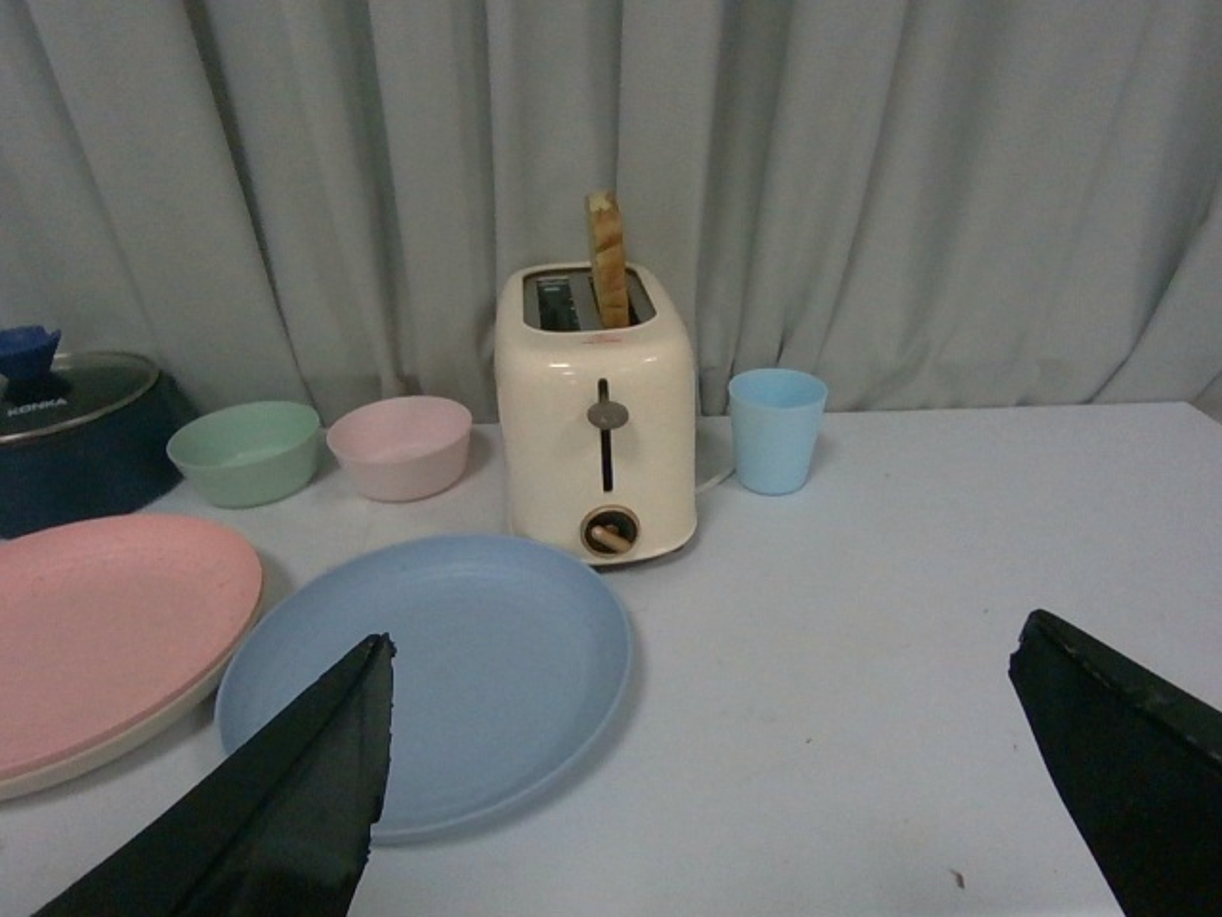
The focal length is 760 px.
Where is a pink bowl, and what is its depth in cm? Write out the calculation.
Position in the image: (396, 434)
Opposite edges: (329, 448), (466, 448)
Size in pixels = 466 − 329 = 137 px
Real size ≈ 11.3 cm
Depth = focal length × real size ÷ size in pixels = 760 × 11.3 ÷ 137 = 62.7 cm
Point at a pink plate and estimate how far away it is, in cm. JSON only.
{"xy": [125, 610], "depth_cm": 50.5}
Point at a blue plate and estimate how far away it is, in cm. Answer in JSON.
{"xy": [510, 635], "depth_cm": 47.6}
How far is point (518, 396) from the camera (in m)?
0.476
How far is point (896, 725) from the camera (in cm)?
41.9
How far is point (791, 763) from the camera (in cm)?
39.9
